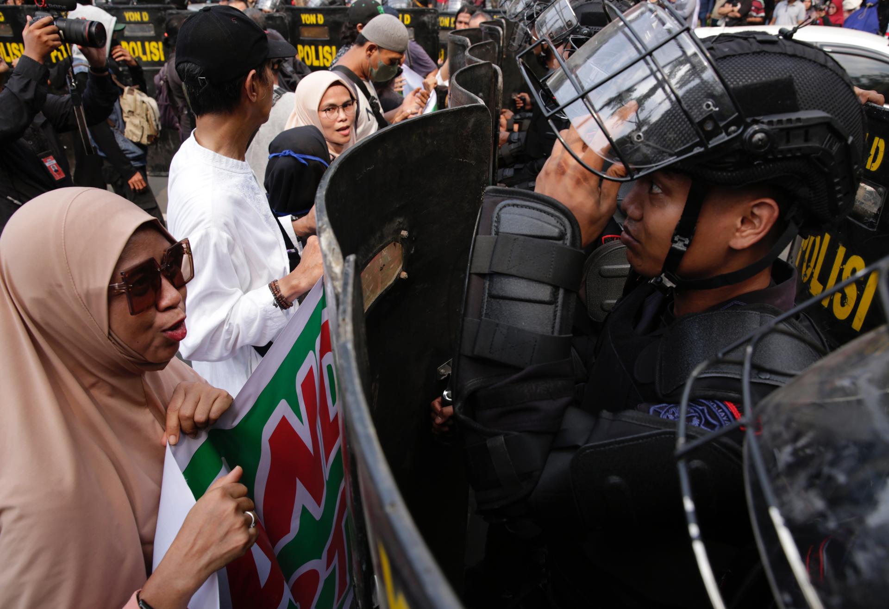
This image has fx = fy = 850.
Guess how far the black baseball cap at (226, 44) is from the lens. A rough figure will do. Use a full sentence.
The range from the camera to the black baseball cap at (226, 44) is 6 ft.
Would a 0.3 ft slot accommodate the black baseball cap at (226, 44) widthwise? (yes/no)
No
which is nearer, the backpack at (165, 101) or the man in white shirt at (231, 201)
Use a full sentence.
Between the backpack at (165, 101) and the man in white shirt at (231, 201), the one closer to the camera is the man in white shirt.
